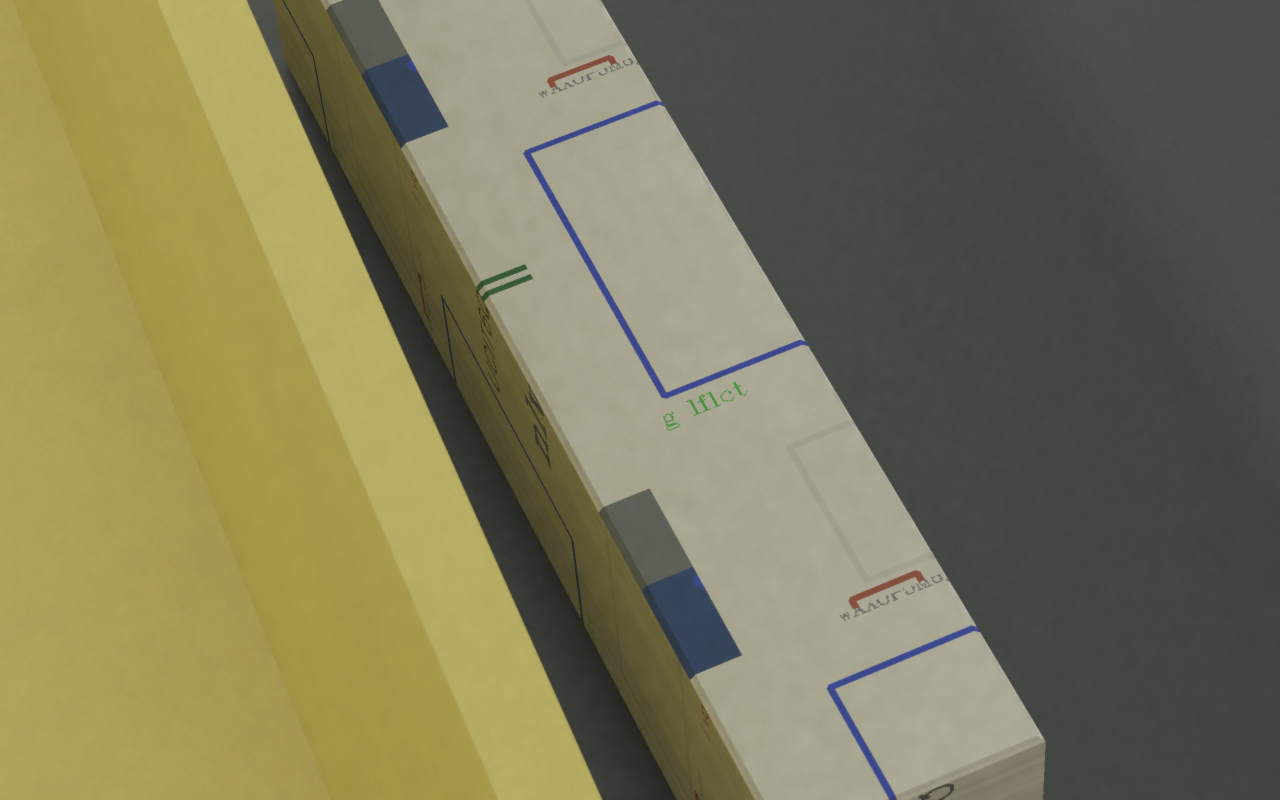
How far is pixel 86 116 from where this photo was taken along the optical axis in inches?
21.65

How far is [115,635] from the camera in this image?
0.554m

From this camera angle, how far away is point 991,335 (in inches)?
22.80

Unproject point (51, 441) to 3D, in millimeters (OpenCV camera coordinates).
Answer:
(-83, 6, 574)

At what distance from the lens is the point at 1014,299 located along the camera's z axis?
58.3 centimetres

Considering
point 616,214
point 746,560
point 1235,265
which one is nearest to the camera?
point 746,560

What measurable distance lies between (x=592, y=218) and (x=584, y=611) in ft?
0.175

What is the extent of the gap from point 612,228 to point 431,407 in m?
0.053

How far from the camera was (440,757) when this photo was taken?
1.237ft

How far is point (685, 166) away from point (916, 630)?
0.079m

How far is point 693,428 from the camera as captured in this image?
1.700 feet

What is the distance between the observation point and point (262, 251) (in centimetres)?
37.9

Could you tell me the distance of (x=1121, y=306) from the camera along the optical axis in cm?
58.1

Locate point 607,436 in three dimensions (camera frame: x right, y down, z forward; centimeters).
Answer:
(-0.4, 0.5, 51.8)

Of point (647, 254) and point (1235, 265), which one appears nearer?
point (647, 254)

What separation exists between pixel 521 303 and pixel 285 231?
15.3cm

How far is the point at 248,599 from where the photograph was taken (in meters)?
0.556

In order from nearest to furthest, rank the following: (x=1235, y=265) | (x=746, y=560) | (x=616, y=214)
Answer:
1. (x=746, y=560)
2. (x=616, y=214)
3. (x=1235, y=265)

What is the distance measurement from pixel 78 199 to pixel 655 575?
0.446 ft

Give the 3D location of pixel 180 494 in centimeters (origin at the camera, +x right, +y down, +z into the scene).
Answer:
(-6.4, 1.3, 56.7)

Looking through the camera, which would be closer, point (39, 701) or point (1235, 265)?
point (39, 701)

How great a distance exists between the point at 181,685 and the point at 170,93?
150mm
